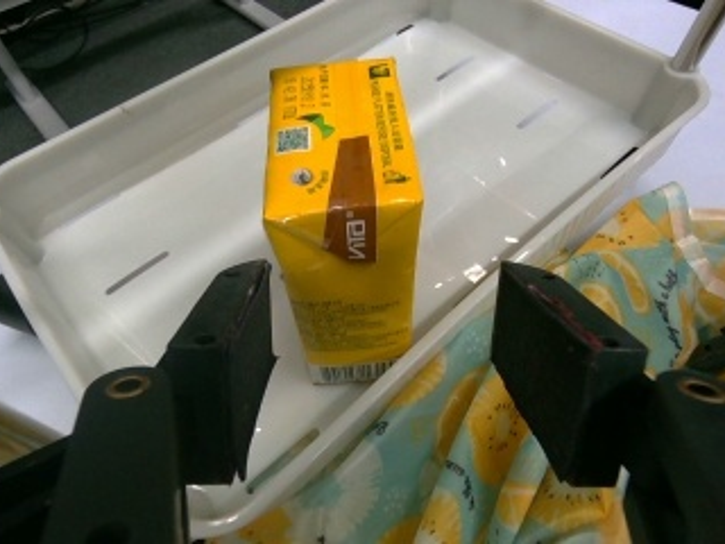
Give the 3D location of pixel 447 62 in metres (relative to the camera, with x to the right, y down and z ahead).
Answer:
(0.055, -0.137, 0.324)

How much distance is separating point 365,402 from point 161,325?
11.1 cm

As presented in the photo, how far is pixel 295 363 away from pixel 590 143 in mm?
202

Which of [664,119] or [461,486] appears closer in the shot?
[461,486]

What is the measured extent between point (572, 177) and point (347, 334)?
16.9cm

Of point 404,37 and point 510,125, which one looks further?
point 404,37

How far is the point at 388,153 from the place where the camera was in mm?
129

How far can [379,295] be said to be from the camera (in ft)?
0.488

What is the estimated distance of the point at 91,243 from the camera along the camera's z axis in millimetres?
248

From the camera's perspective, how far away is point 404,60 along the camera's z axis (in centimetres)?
32.6

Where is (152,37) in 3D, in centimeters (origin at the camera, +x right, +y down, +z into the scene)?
(-71.8, -80.3, 164.0)

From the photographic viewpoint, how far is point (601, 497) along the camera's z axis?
0.566 ft

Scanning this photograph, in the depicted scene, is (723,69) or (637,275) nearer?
(637,275)

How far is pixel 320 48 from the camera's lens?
31.3 cm

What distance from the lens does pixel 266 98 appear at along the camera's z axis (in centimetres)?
30.5

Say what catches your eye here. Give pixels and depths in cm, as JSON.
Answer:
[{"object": "yellow carton", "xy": [345, 216], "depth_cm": 12.0}]

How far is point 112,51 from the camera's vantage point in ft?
5.259

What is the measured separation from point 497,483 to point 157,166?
0.237 metres
